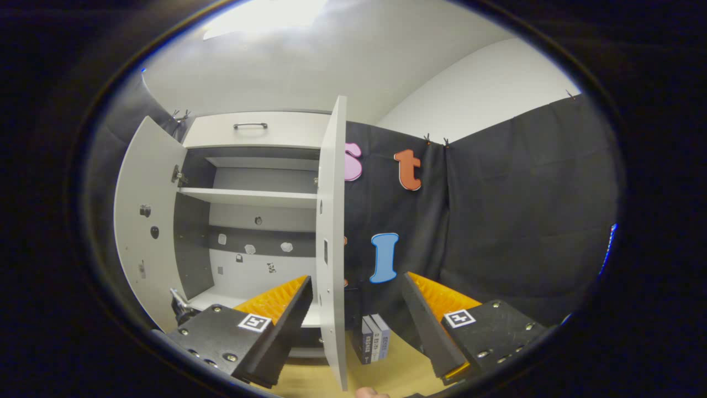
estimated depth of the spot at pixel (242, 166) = 59.1 cm
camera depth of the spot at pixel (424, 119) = 132.9 cm
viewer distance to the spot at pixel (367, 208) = 84.2 cm
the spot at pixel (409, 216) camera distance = 90.0 cm
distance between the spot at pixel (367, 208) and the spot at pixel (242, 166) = 60.1 cm
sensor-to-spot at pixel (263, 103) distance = 162.3 cm
